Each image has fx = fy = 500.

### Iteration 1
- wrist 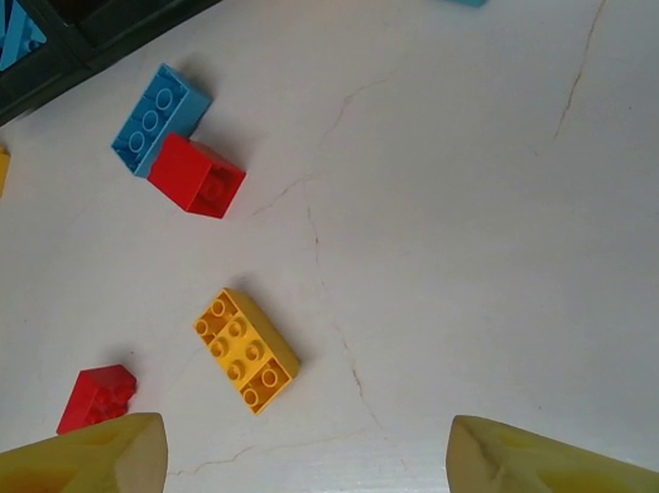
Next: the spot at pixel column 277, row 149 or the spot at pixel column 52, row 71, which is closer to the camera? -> the spot at pixel column 277, row 149

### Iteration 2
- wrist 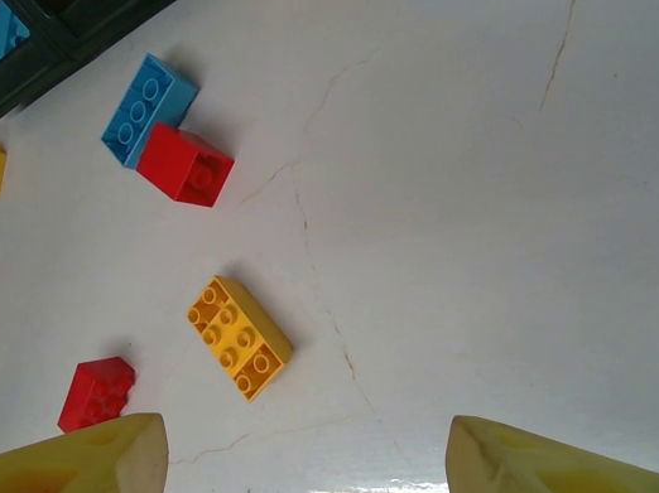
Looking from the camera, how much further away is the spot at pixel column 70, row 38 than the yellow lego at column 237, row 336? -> 52 millimeters

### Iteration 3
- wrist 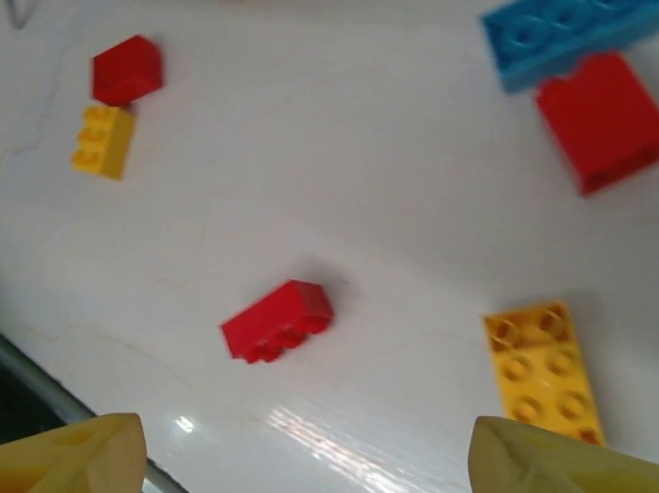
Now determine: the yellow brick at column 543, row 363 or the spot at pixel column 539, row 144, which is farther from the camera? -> the spot at pixel column 539, row 144
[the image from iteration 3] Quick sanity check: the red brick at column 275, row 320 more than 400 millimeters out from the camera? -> no

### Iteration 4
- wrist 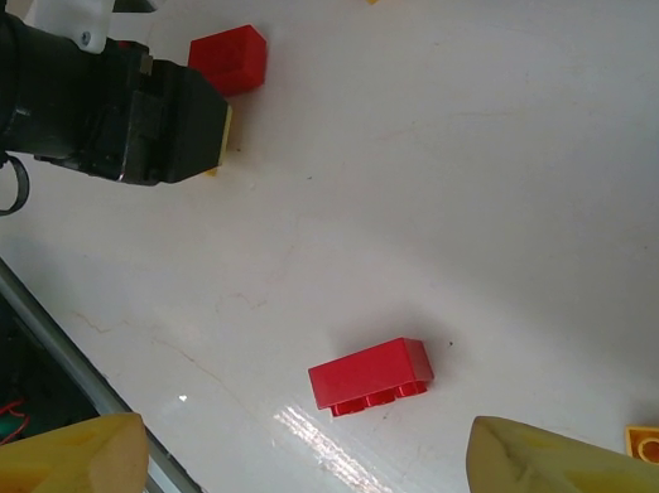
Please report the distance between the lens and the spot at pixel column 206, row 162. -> 274 millimeters
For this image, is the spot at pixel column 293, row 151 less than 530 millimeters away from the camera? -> yes
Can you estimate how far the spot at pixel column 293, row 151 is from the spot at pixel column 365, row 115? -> 48 millimeters
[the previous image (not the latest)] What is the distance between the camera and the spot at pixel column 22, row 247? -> 390 millimeters
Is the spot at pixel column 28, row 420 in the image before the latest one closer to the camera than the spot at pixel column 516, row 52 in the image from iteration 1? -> no
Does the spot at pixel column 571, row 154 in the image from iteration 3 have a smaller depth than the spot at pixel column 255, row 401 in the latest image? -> yes
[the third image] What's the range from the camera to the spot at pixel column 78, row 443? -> 76 millimeters
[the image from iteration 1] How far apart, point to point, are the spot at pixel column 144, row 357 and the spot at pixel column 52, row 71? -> 203 millimeters
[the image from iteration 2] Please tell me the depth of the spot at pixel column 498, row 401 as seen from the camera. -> 215 millimeters
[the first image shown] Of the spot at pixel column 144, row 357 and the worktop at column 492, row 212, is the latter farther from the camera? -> no
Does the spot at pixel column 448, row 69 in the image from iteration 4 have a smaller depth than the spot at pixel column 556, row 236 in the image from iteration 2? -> no
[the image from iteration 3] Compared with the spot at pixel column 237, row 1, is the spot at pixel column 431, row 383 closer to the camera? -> yes
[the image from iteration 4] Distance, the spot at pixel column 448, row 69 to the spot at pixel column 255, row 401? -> 207 millimeters
